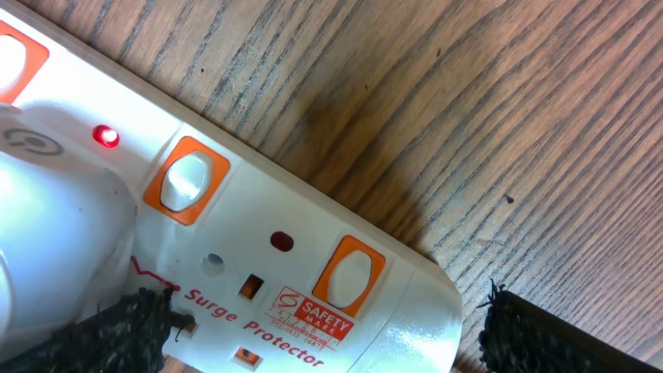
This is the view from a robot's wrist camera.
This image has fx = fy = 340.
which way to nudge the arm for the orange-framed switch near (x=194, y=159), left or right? left
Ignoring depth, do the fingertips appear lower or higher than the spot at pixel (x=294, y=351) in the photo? higher
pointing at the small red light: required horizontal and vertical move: left 6.0 centimeters, then up 4.6 centimeters
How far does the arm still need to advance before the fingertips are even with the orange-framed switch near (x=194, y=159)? roughly 1.7 centimeters
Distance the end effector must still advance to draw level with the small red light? roughly 1.5 centimeters
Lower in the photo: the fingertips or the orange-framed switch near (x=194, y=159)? the fingertips
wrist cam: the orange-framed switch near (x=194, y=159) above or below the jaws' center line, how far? up 3.8 centimeters
